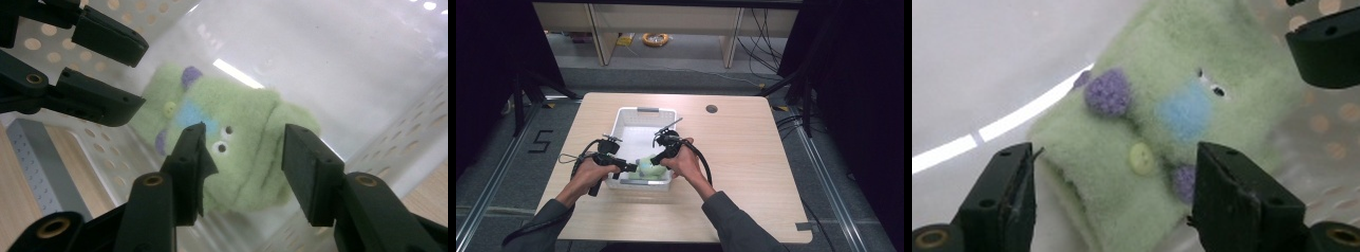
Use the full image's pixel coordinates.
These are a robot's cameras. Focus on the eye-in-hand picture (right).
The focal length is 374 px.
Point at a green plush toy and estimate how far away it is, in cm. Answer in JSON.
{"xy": [1161, 151], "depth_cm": 12.9}
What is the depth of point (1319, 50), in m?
0.10
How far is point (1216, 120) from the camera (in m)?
0.13
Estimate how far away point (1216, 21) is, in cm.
14.2
